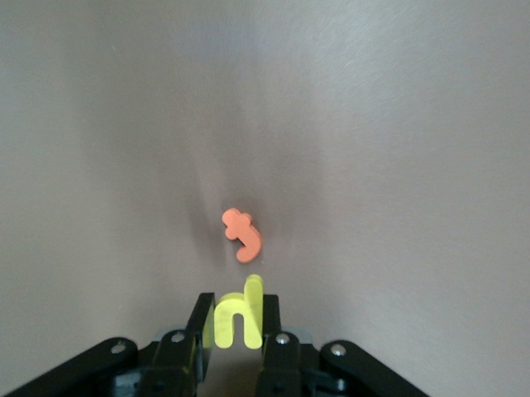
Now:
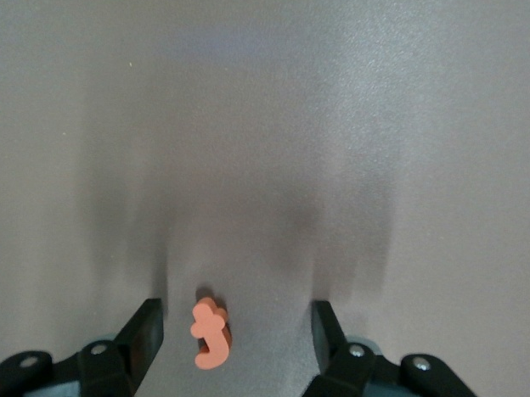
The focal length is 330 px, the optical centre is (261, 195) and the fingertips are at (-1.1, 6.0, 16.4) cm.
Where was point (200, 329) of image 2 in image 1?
[232, 231]
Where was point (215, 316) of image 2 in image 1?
[241, 219]
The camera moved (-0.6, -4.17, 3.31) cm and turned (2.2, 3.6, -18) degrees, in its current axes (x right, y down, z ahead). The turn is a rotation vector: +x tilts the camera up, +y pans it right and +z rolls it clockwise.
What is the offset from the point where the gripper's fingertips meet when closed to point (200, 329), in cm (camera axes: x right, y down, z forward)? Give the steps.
Match in image 1: (232, 231)
Lens distortion: small
Without the rotation = (232, 231) rotated by (-2.2, -3.6, 18) degrees = (199, 230)
Disparity in y = 230 - 329 = -99 px
Pixels from centre = 230 - 195 = 35 px
Depth = (focal length * move down - pixels from centre * move ahead) / disparity = (330 * (-4.17) - 35 * 3.31) / (-99) = (-1376.1 - 115.85) / (-99) = -1491.95 / (-99) = 15.1 cm
Right of the camera = (x - centre x) * depth / focal length = (200 - 261) * 15.1 / 330 = -2.8 cm
Down from the camera = (y - centre y) * depth / focal length = (329 - 195) * 15.1 / 330 = 6.1 cm
From the fingertips = (right, down, depth) - fingertips = (-2.8, 6.1, 15.1) - (-1.1, 6.0, 16.4) = (-1.7, 0.1, -1.3) cm
Between the fingers? yes
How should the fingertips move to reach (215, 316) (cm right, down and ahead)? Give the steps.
Match in image 1: (241, 219)
Lens distortion: small
Without the rotation = (241, 219) rotated by (-2.2, -3.6, 18) degrees = (212, 221)
Disparity in y = 221 - 316 = -95 px
Pixels from centre = 221 - 195 = 26 px
Depth = (focal length * move down - pixels from centre * move ahead) / disparity = (330 * (-4.17) - 26 * 3.31) / (-95) = (-1376.1 - 86.06) / (-95) = -1462.16 / (-95) = 15.4 cm
Right of the camera = (x - centre x) * depth / focal length = (215 - 261) * 15.4 / 330 = -2.1 cm
Down from the camera = (y - centre y) * depth / focal length = (316 - 195) * 15.4 / 330 = 5.6 cm
From the fingertips = (right, down, depth) - fingertips = (-2.1, 5.6, 15.4) - (-1.1, 6.0, 16.4) = (-1.0, -0.4, -1.0) cm
Between the fingers? yes
